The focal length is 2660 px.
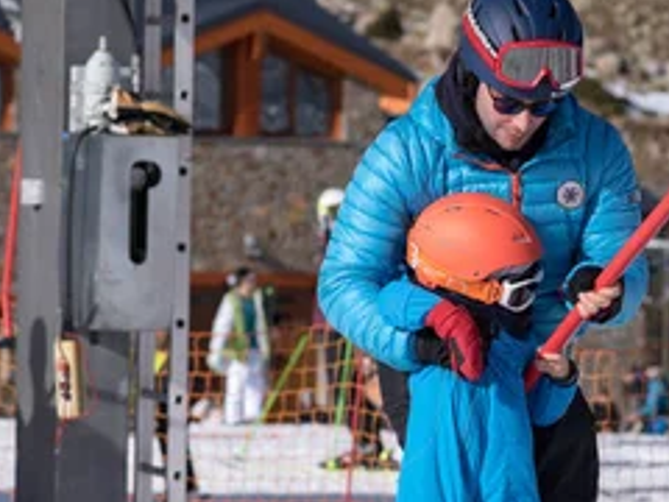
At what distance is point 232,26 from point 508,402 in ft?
97.9

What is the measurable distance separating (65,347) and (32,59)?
49.1 inches

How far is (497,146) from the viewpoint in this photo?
5.63 m

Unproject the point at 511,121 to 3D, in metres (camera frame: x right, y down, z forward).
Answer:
(0.37, -0.27, 5.57)

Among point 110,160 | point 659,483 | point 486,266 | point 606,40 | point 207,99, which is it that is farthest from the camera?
point 606,40

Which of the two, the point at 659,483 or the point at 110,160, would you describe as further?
the point at 659,483

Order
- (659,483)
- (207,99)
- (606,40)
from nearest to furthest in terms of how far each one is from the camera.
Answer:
(659,483)
(207,99)
(606,40)

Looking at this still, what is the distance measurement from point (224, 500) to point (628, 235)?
346 inches

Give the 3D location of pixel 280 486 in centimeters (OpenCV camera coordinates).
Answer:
(-31, 134, 1510)

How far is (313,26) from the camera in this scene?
118 feet

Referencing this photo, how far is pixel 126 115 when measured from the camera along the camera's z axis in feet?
28.9

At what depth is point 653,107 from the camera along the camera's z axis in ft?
224

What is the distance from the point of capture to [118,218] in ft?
28.8

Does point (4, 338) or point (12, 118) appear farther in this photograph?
point (12, 118)

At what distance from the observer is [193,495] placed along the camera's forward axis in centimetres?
1331

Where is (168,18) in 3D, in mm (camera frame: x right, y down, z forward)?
(-622, -875, 10080)

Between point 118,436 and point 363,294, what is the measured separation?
3.75 metres

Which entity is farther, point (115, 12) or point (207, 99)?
point (207, 99)

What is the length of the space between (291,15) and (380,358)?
100 feet

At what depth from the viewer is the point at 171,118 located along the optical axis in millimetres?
8880

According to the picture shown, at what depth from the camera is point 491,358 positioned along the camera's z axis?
18.1 feet

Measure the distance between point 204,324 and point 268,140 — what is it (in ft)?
11.6

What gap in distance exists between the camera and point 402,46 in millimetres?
71773
